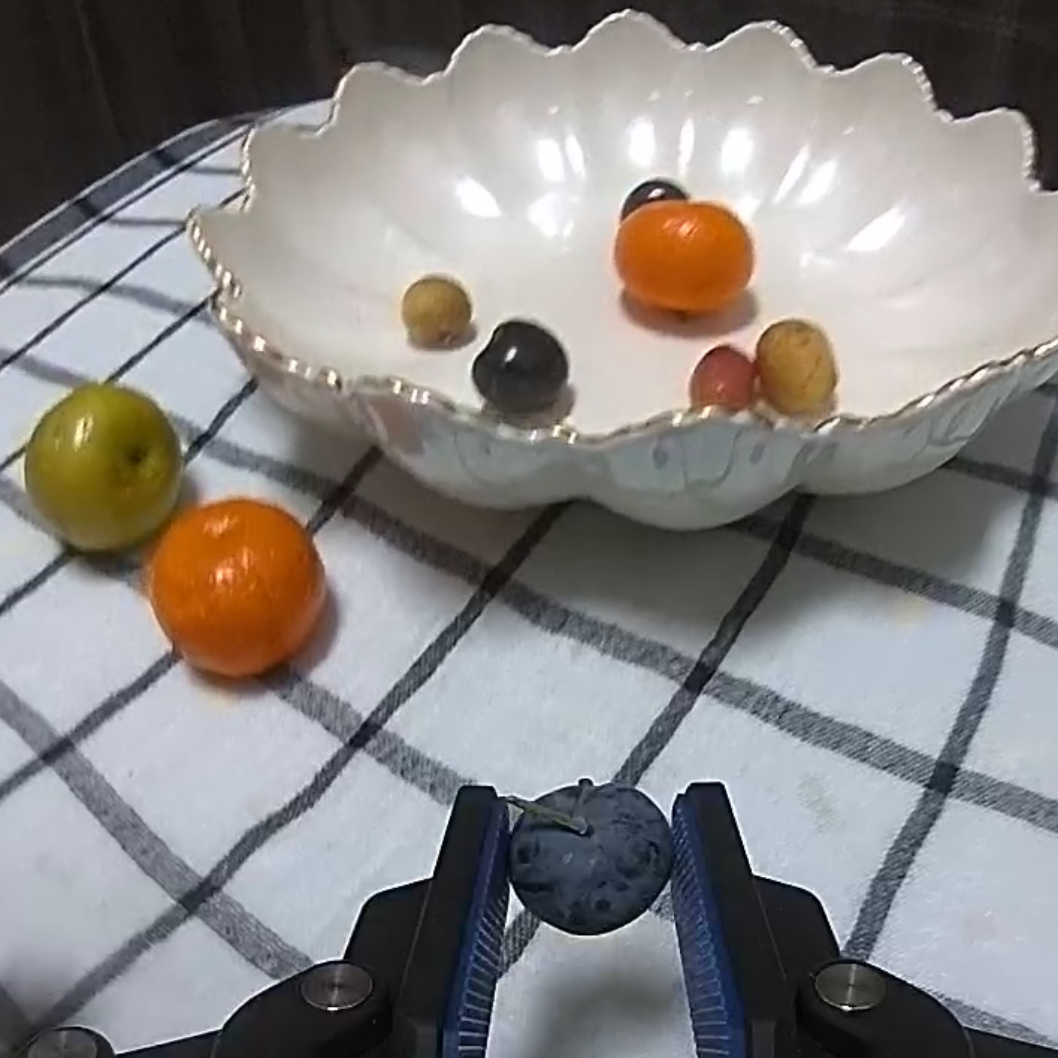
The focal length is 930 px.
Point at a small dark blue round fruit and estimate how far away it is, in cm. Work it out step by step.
Position in the image: (580, 882)
Edges: (583, 935), (598, 786)
Size in the image = √((598 − 583)² + (935 − 786)²) = 150 px
Real size ≈ 2.0 cm
Depth = focal length × real size / size in the image = 930 × 2.0 / 150 = 12.4 cm
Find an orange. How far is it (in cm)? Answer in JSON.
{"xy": [232, 579], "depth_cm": 20.3}
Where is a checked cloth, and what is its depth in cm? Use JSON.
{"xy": [1045, 707], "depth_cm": 20.3}
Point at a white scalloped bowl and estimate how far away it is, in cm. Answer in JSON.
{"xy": [904, 227], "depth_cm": 31.6}
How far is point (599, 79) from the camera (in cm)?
36.2
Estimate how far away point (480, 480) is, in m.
0.207
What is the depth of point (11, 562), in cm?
24.7
